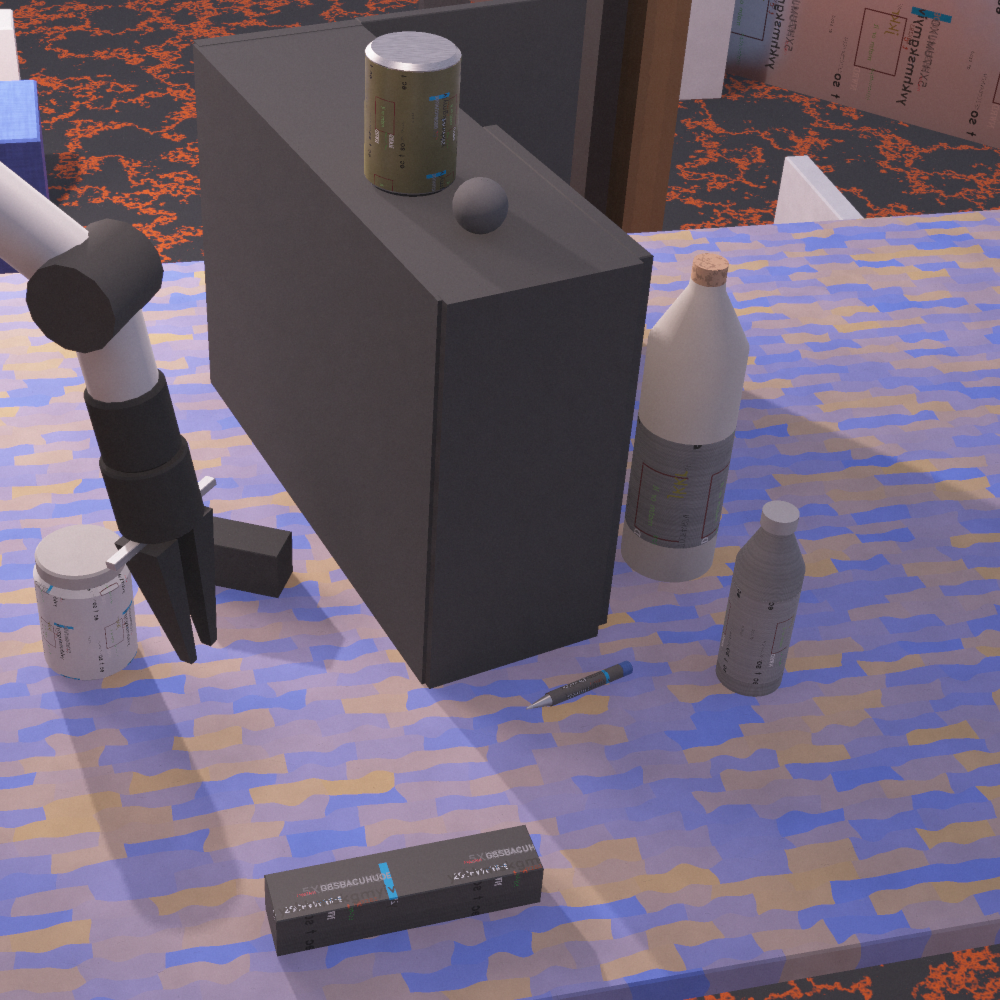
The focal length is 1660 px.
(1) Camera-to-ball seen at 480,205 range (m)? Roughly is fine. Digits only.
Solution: 1.2
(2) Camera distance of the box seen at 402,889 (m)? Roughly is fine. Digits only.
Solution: 1.2
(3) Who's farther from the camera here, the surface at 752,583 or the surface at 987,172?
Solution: surface at 987,172
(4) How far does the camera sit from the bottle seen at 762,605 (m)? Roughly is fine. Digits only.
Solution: 1.4
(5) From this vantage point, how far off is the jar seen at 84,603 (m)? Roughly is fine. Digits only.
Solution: 1.3
